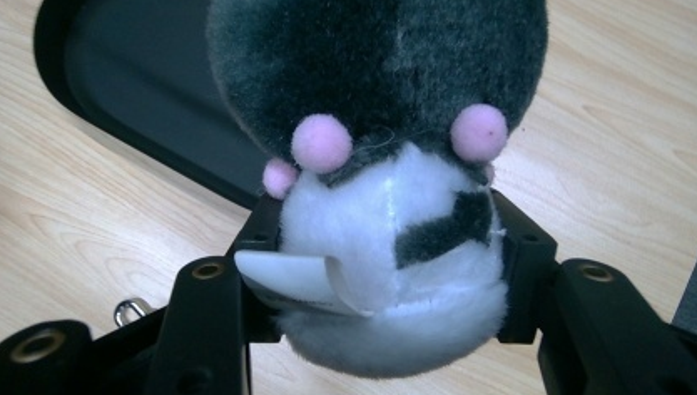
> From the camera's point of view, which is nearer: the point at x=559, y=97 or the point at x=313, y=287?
the point at x=313, y=287
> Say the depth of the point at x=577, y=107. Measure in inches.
11.4 in
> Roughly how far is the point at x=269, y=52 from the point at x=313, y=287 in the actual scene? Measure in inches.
1.8 in
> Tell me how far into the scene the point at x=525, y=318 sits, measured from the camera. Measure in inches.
3.2 in
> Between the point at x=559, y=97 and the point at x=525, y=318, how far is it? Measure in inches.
10.6 in
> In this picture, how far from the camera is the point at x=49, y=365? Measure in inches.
2.0 in
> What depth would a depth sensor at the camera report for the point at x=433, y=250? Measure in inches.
2.7 in
